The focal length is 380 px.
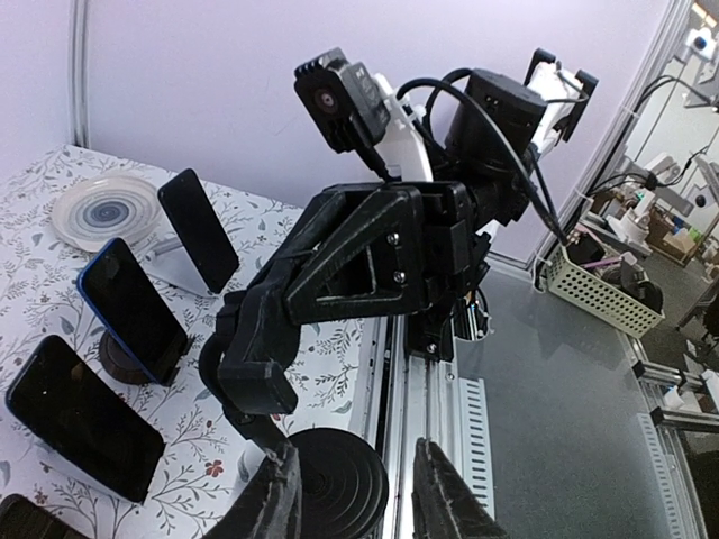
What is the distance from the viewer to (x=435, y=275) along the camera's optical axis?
0.671 ft

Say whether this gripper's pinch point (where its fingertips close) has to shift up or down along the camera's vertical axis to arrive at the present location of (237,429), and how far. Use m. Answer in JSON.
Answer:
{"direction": "down", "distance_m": 0.036}

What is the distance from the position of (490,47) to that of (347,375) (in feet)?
1.729

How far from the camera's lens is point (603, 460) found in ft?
1.378

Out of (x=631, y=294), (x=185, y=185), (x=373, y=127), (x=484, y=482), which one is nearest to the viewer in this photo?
(x=373, y=127)

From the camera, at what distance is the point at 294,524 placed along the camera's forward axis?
0.088 metres

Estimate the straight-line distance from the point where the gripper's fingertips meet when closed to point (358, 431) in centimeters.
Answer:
31.9

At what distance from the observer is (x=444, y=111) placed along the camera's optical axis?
0.576 m

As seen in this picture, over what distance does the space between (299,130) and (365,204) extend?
513 mm

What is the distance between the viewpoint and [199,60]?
57.9 centimetres

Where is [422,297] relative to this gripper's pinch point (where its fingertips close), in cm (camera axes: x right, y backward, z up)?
(3.6, -11.0, 3.4)

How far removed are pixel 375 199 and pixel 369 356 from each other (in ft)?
1.045

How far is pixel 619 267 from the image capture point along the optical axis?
67.5 cm

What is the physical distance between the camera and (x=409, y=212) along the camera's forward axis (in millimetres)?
187

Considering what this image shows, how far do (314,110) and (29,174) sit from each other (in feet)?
2.267

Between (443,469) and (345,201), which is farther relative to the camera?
(345,201)

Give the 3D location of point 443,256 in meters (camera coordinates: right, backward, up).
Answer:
(0.045, -0.196, 0.004)

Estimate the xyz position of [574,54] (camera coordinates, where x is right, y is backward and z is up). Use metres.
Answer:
(0.355, -0.488, 0.340)

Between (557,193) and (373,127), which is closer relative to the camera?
(373,127)

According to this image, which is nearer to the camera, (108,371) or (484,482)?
(108,371)

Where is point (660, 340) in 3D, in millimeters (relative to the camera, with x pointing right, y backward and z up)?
(2269, -2201, -572)

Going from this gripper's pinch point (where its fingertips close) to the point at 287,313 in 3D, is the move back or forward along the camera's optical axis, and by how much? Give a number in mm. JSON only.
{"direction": "forward", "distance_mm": 67}

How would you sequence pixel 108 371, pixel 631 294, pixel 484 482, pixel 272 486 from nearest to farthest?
pixel 272 486 → pixel 108 371 → pixel 484 482 → pixel 631 294

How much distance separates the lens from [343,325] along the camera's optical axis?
49.9cm

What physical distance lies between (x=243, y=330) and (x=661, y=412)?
71.6 cm

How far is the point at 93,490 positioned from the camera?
24.8 cm

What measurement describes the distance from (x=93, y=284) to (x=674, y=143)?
12.557 ft
